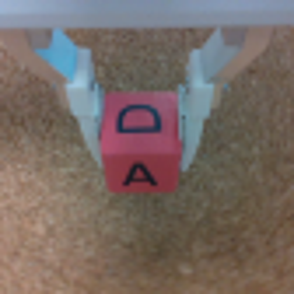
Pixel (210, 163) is 0.0 cm above the work surface.
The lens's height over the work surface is 20.6 cm.
